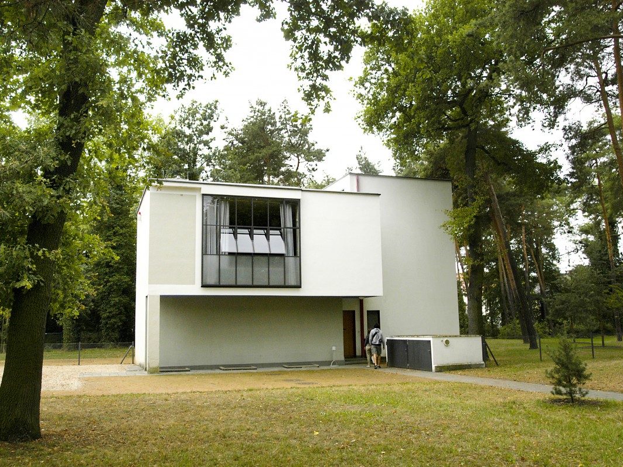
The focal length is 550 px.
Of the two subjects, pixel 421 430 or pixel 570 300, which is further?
pixel 570 300

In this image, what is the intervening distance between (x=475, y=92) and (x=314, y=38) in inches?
623

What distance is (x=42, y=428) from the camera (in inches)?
343

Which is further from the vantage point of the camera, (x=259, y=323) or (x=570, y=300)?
(x=570, y=300)

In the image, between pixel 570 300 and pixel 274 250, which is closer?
pixel 274 250

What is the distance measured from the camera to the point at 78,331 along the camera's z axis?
1507 inches

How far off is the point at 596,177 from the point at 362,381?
91.9ft

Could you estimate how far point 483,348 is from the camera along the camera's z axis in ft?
65.1

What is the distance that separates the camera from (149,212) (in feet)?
66.6

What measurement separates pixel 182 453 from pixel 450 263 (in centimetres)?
2178

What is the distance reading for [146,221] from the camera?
70.0ft

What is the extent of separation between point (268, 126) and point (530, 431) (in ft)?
115

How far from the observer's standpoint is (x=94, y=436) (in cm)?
815

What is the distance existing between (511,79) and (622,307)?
16978 mm

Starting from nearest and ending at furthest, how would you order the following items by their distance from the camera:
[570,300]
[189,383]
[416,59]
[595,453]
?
1. [595,453]
2. [416,59]
3. [189,383]
4. [570,300]

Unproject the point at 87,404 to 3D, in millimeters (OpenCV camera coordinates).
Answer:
(-4725, 3612, 11461)

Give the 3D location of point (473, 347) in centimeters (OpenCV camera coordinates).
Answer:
(580, 410, 1966)

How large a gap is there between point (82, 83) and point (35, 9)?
5.35 feet

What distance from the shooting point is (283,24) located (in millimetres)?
9674

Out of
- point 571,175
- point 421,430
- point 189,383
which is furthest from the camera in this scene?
point 571,175

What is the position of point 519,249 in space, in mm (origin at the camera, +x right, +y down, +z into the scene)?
(20752, 1577, 54753)

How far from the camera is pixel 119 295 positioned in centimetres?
3789

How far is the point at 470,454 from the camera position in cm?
709
